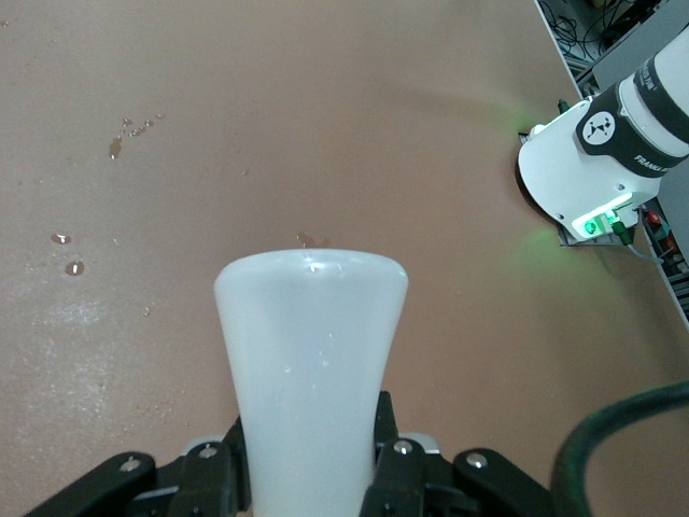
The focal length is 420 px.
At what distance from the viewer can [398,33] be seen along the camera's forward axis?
1.979 feet

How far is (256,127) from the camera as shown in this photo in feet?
1.433

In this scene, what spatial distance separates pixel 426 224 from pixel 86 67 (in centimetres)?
37.5

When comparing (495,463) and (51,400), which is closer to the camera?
(495,463)

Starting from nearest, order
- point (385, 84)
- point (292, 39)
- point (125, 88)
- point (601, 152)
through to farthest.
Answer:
point (125, 88)
point (601, 152)
point (292, 39)
point (385, 84)

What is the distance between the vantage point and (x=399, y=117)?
1.746ft

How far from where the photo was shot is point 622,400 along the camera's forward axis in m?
0.478

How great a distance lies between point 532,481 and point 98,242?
1.123 ft

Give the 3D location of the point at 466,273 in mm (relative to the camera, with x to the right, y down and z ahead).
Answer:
(137, 15, 475)

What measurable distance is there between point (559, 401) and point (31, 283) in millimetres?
510

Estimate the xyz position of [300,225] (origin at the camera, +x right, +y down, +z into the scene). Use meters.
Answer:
(-0.046, -0.034, 0.412)

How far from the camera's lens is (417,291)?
1.436 feet

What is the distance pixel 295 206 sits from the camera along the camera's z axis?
0.419 meters

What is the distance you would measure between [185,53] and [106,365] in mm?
325

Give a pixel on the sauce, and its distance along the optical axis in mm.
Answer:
[310,366], 122 mm

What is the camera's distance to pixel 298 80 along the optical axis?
48.8cm

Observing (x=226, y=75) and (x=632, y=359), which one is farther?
(x=632, y=359)

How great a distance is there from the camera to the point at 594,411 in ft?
1.534
